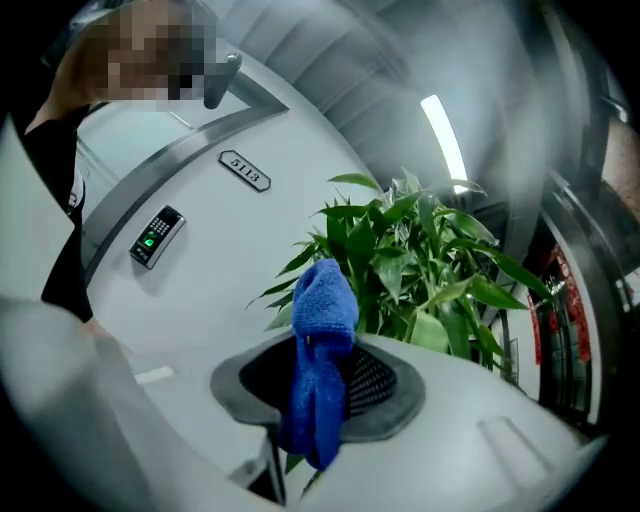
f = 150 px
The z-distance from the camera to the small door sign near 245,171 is 58.6cm.
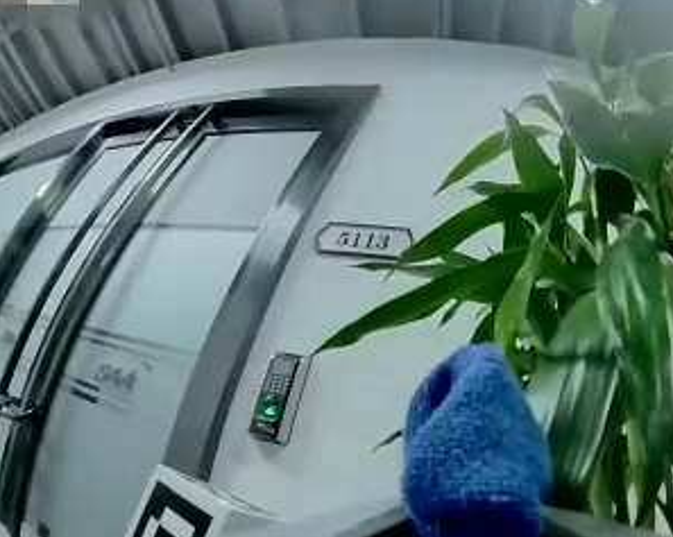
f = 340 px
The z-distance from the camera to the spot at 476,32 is 166.5cm.
